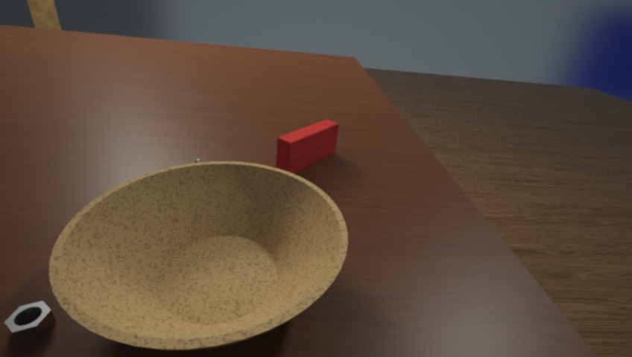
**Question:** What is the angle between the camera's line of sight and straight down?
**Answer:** 60 deg

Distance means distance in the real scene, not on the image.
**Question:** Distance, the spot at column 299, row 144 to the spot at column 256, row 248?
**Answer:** 12 centimetres

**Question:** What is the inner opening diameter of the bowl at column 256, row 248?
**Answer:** 14 centimetres

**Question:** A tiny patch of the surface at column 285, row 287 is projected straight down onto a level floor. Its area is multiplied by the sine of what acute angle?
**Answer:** 46 deg

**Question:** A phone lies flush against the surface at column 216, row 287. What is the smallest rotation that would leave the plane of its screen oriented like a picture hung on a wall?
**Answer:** 90 deg

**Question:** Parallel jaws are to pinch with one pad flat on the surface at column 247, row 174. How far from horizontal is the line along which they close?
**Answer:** 33 deg

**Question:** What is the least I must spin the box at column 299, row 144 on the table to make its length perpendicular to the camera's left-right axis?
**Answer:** 34 deg

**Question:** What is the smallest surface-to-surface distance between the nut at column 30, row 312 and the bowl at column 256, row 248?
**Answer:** 3 centimetres

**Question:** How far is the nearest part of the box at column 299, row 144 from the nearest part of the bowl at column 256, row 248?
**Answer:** 6 centimetres

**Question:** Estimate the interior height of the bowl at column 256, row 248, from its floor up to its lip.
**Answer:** 4 centimetres

